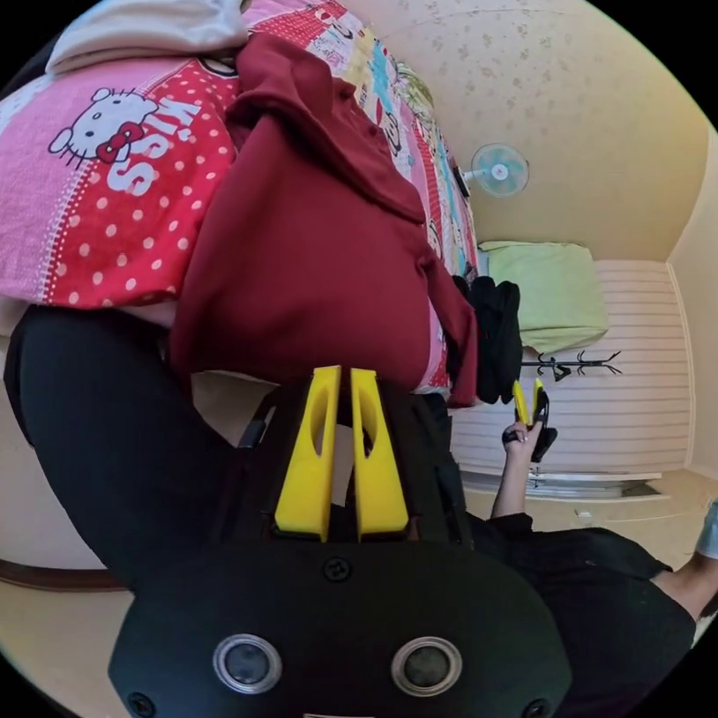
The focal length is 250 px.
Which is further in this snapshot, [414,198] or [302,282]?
[414,198]

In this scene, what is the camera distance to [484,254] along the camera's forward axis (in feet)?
7.346

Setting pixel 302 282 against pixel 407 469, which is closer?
pixel 407 469

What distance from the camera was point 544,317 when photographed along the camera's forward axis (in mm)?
1917

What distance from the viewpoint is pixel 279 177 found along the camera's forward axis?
0.188 m

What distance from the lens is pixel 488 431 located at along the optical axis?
2472 mm

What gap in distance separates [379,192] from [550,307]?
2.340 metres

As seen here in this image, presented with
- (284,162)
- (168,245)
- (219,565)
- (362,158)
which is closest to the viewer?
(219,565)

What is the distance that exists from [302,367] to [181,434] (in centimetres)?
14.3

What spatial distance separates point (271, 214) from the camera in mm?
189

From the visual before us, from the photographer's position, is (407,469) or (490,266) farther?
(490,266)

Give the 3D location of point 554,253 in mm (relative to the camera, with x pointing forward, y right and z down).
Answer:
(1912, 1942, -1072)

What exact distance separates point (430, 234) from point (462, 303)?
0.232m

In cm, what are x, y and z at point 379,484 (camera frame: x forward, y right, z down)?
(6.9, 0.7, 3.8)

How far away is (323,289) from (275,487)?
21.7cm

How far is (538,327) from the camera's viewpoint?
1.948 meters

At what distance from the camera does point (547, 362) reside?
2029 millimetres

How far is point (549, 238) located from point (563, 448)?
6.965ft

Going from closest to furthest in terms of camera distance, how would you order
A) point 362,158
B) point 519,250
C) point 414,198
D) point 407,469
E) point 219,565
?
1. point 219,565
2. point 407,469
3. point 362,158
4. point 414,198
5. point 519,250

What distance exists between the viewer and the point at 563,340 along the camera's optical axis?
190.1cm

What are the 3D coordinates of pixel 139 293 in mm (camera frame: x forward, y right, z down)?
(122, -143, -46)

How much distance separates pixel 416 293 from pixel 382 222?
0.150 m

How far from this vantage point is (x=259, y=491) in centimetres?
6.3
